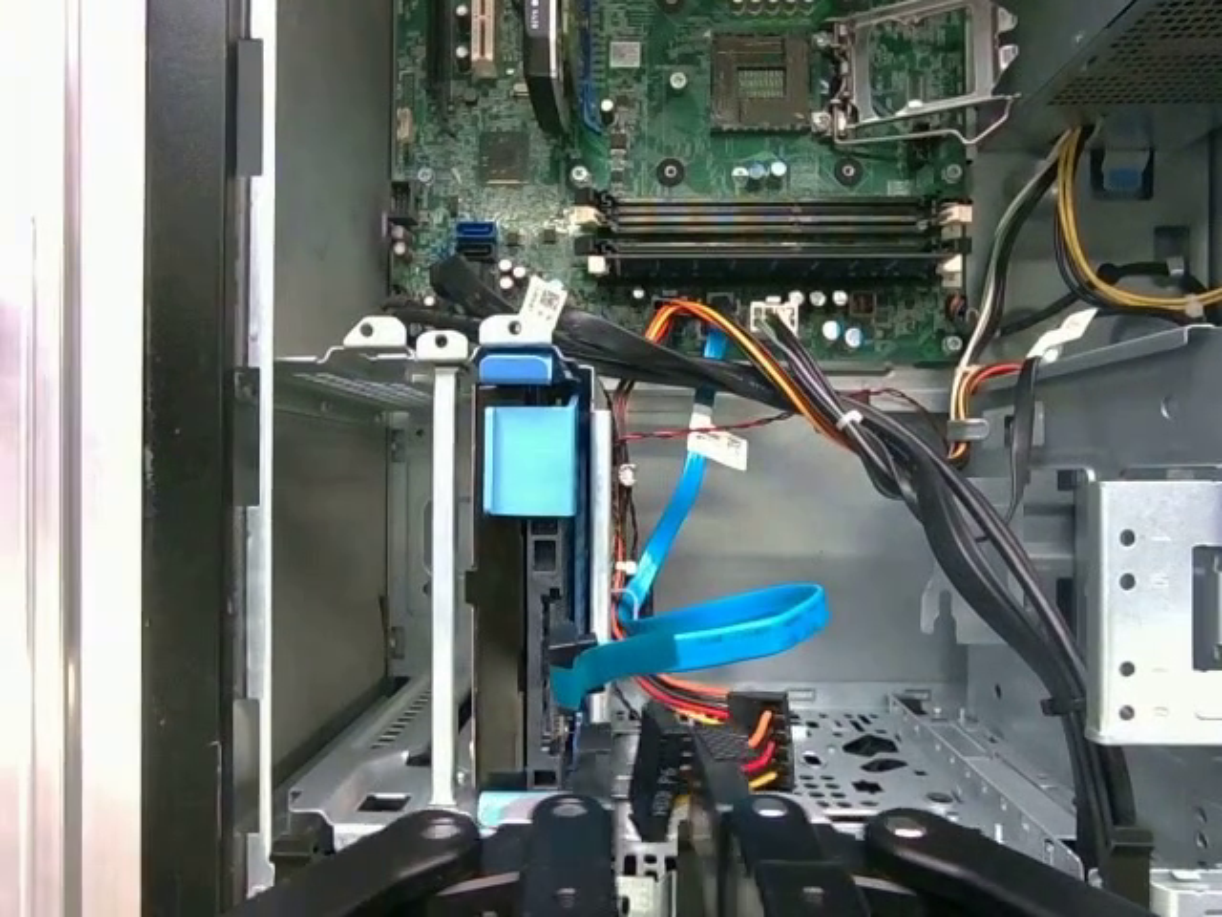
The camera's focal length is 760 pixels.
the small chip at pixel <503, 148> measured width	2.0 cm
